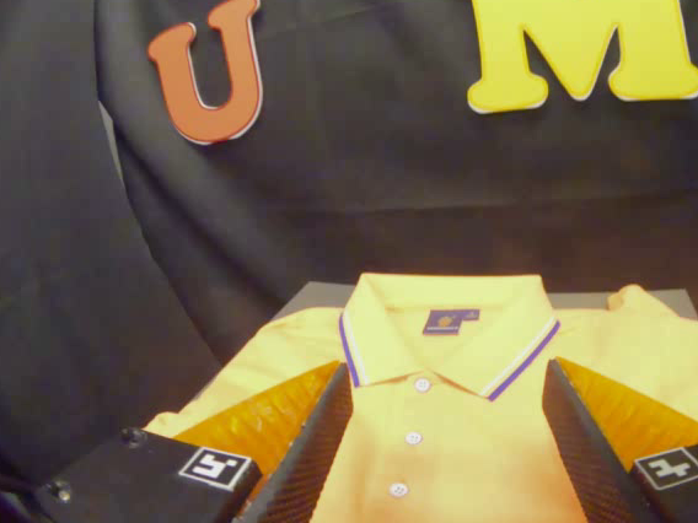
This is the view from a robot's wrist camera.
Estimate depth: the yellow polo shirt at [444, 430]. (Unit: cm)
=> 21.5 centimeters
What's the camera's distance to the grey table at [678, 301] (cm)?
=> 24.9 centimeters
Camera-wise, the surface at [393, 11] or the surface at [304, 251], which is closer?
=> The surface at [393, 11]
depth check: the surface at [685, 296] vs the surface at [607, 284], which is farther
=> The surface at [607, 284]
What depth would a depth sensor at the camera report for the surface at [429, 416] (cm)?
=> 22.8 centimeters
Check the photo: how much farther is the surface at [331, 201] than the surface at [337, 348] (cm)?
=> 41.1 centimeters
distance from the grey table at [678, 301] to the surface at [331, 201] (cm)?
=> 59.4 centimeters
